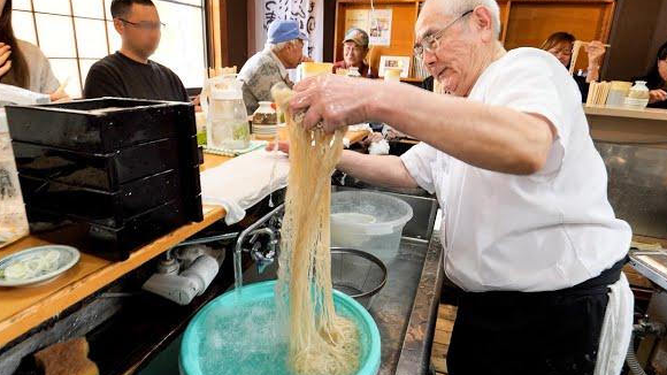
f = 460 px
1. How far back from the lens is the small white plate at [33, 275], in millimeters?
Around 649 mm.
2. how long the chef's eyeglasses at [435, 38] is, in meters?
It comes to about 0.161 m.
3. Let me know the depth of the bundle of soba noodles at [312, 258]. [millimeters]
I'd estimate 918 mm.
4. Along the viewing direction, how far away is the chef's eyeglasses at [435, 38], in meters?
1.001 m.
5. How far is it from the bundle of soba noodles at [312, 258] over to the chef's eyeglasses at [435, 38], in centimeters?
Roughly 53.8 cm in a straight line.
